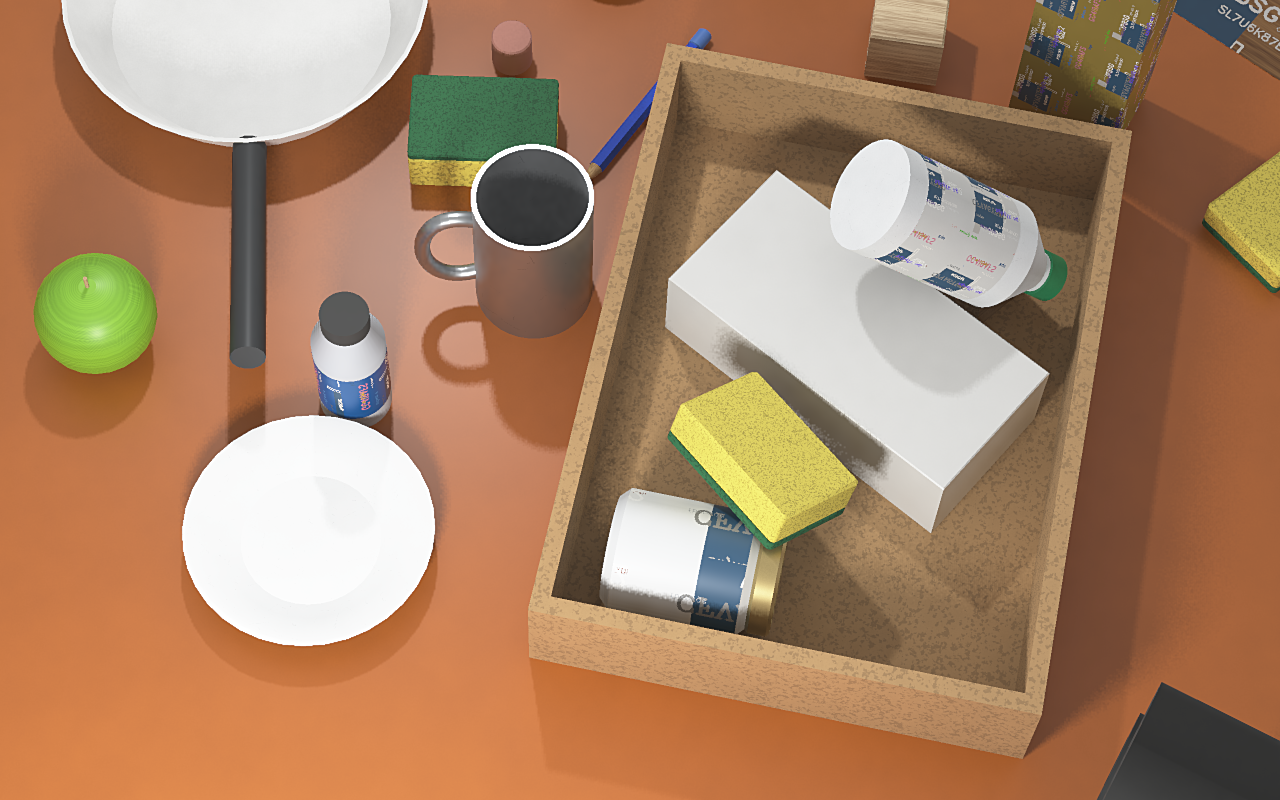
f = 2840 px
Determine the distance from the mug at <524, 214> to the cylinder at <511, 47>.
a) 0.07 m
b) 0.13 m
b)
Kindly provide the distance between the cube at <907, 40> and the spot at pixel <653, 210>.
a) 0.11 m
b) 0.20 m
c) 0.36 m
b)
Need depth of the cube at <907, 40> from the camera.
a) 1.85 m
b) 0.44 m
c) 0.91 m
a)
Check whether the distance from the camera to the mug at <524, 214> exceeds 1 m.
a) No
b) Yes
b)
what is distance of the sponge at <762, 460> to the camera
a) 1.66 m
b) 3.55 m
a)
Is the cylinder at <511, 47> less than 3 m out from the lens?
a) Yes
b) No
a)
